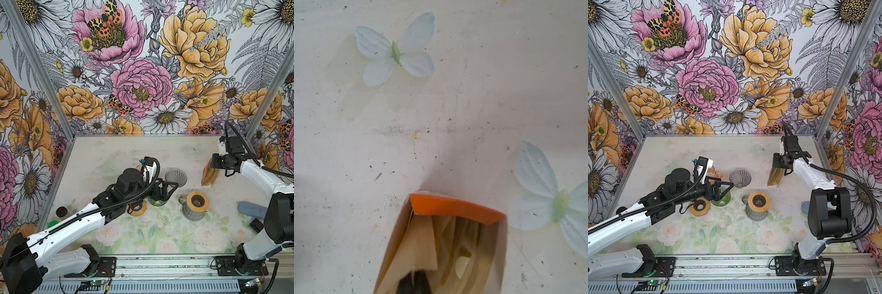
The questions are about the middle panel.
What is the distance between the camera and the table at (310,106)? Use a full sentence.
The table at (310,106) has a depth from the camera of 10.2 in.
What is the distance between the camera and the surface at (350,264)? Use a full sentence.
The surface at (350,264) has a depth from the camera of 8.6 in.
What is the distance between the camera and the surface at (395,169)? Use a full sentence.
The surface at (395,169) has a depth from the camera of 9.4 in.
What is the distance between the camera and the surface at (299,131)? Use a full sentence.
The surface at (299,131) has a depth from the camera of 10.0 in.
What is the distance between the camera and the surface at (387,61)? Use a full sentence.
The surface at (387,61) has a depth from the camera of 10.6 in.
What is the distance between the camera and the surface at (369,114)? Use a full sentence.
The surface at (369,114) has a depth from the camera of 10.0 in.
